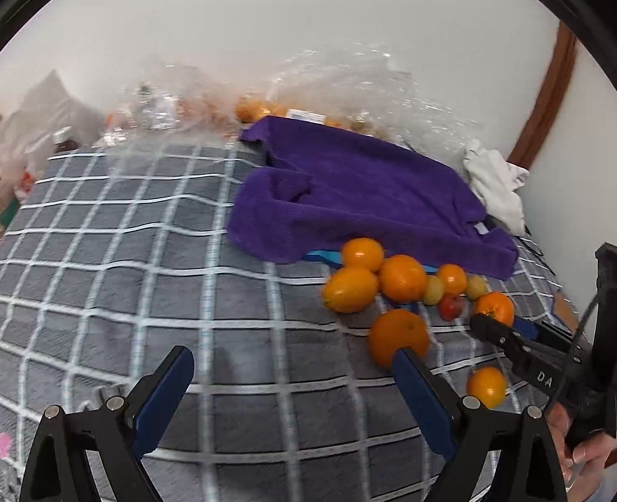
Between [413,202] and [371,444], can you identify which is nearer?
[371,444]

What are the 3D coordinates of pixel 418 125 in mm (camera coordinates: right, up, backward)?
(222, 256, -439)

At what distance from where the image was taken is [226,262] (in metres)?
0.17

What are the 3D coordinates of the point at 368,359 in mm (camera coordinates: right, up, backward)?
(39, -69, -151)

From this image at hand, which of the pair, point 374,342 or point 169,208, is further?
point 169,208

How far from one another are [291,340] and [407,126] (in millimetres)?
464

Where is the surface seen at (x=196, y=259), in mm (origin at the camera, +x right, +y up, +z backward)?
(-78, -5, -167)

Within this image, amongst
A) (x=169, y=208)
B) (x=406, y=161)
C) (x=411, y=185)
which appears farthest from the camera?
(x=406, y=161)

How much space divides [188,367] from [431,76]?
0.64m

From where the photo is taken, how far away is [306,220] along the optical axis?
0.18 meters

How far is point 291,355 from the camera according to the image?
0.457 feet

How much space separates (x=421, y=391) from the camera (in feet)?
0.25

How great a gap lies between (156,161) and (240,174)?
0.10 m

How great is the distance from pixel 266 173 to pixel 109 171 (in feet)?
0.59

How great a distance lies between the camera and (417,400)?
79mm

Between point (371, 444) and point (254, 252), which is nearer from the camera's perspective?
point (371, 444)

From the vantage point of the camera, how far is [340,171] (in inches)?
12.28

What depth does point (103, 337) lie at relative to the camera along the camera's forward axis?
0.363ft

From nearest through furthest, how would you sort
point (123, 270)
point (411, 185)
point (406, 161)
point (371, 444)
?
point (371, 444) < point (123, 270) < point (411, 185) < point (406, 161)

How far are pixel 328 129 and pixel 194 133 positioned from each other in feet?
0.59

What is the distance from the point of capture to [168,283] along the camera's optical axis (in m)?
0.15

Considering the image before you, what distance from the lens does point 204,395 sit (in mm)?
111

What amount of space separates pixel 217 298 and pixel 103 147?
0.24 m
